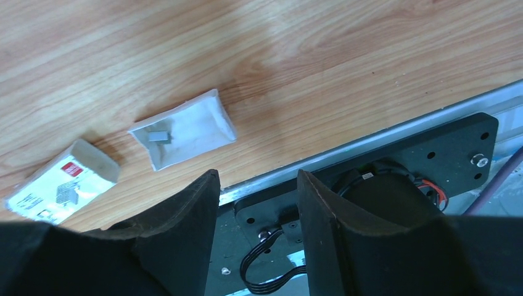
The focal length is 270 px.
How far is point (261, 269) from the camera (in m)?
0.240
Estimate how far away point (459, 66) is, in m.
0.169
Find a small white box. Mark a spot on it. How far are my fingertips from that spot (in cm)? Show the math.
Where the fingertips would meet: pixel (248, 178), depth ≈ 14.9 cm
Small white box: pixel (79, 175), depth ≈ 14.8 cm
Forward = object depth - fingertip depth = 14.8 - 14.9 = -0.1 cm
Right of the fingertips ≈ -9.6 cm
Down from the fingertips ≈ -0.2 cm
Distance = √(forward² + right² + down²) = √((-0.1)² + (-9.6)² + (-0.2)²) = 9.6 cm
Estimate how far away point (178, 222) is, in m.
0.079
